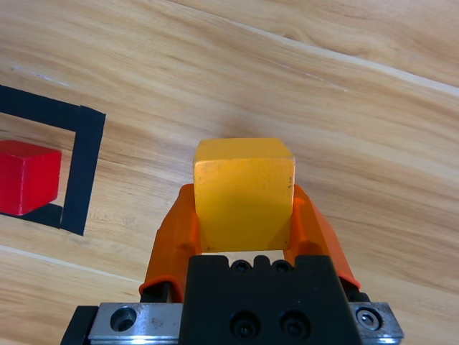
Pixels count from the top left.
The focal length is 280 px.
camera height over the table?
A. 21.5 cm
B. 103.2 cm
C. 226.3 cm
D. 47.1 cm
A
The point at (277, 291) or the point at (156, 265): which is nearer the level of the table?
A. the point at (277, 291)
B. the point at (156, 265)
B
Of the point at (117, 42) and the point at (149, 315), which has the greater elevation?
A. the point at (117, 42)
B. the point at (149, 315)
B
